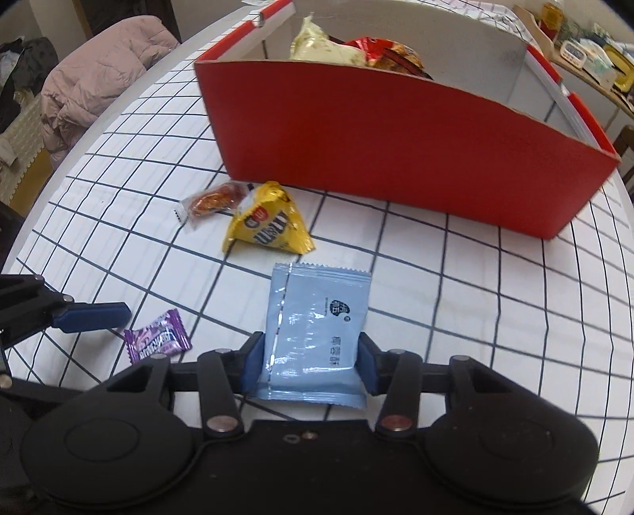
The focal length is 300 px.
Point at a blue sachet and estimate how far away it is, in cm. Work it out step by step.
Position in the image: (317, 329)
Endpoints: (265, 329), (358, 338)
Size in the image = √((358 − 265)² + (338 − 329)²) = 93 px
Physical size ≈ 4.5 cm
Depth = focal length × physical size ÷ size in the image = 300 × 4.5 ÷ 93 = 14.5 cm
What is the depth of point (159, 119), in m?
0.282
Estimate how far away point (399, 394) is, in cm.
6.9
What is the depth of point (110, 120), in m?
0.298
